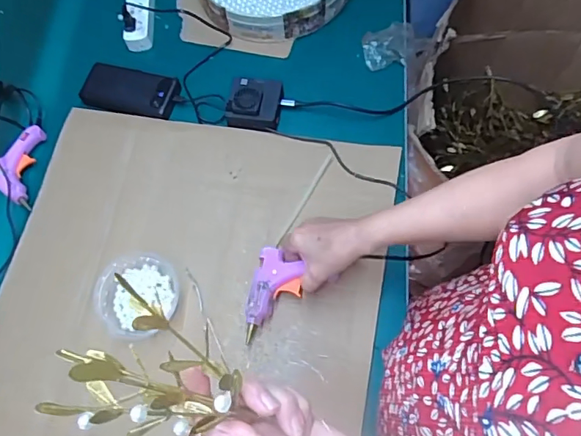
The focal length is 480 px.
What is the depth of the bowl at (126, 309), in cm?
63.1
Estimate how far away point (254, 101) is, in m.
0.707
